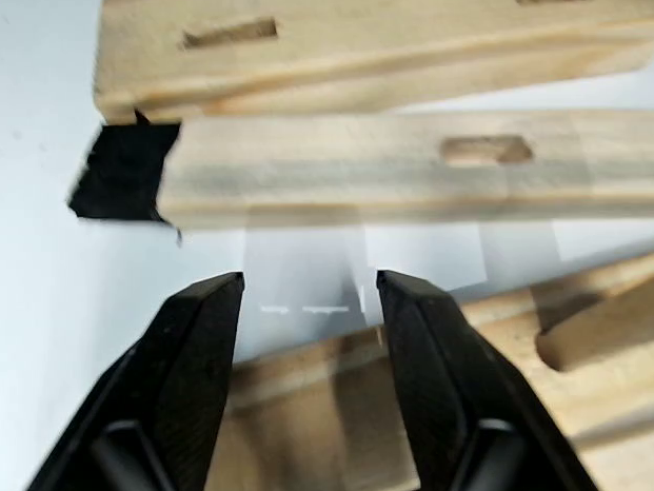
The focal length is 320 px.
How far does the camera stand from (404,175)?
110 millimetres

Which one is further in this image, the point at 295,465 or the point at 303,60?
the point at 303,60

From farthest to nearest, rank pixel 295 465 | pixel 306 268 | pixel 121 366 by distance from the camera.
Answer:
pixel 306 268 → pixel 295 465 → pixel 121 366

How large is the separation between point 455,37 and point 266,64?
0.238ft

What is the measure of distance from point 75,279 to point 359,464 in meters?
0.117

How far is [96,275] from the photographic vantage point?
0.117 metres

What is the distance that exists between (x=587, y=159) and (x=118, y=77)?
170 millimetres

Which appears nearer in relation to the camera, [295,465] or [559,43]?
[295,465]

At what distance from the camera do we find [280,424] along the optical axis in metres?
0.092

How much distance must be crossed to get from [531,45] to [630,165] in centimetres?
6.2

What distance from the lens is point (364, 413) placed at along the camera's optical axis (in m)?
0.092

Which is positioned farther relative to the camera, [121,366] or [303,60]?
[303,60]

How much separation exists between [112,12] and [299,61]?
8.4 cm

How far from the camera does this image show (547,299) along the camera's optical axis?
0.103 metres

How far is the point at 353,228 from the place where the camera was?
125mm

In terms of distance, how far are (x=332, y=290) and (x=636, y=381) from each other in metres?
0.096

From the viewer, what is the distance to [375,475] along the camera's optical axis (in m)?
0.086

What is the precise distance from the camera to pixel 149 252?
0.121 meters

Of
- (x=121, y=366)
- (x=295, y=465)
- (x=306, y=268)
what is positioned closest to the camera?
(x=121, y=366)

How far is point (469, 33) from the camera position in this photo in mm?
128

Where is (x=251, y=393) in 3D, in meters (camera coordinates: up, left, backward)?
(-0.045, 0.023, -0.096)

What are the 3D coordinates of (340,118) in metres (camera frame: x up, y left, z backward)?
(0.045, -0.005, -0.117)

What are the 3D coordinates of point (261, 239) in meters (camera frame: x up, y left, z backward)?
(0.002, 0.026, -0.125)
